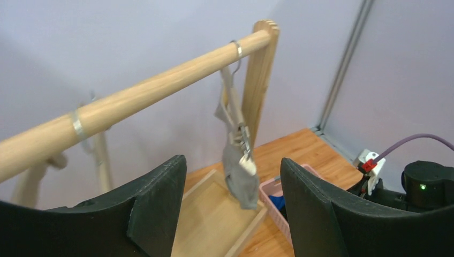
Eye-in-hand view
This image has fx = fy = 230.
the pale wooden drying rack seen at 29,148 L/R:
Left.
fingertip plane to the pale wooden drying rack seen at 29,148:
0.7 inches.
